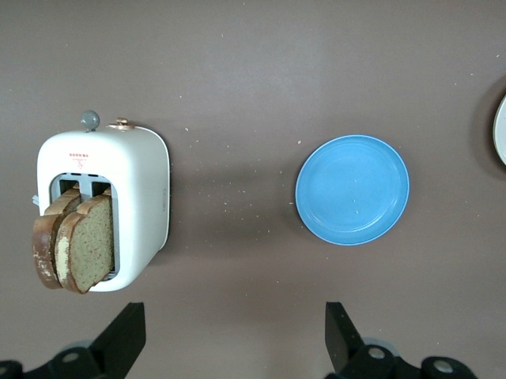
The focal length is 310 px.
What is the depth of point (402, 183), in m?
0.535
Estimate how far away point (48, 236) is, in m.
0.338
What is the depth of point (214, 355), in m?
0.644
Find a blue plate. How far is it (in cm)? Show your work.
Position in the image: (352, 189)
Opposite edges: (296, 190), (409, 190)
Size in the image = 409 − 296 = 113 px
True size ≈ 19.9 cm
Distance = focal length × true size / size in the image = 310 × 19.9 / 113 = 54.6 cm
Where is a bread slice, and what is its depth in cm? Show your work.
Position in the image: (46, 225)
Opposite edges: (42, 280), (61, 195)
Size in the image = √((61 − 42)² + (280 − 195)²) = 87 px
True size ≈ 10.3 cm
Distance = focal length × true size / size in the image = 310 × 10.3 / 87 = 36.7 cm
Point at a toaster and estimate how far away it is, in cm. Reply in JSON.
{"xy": [122, 157], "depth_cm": 38.7}
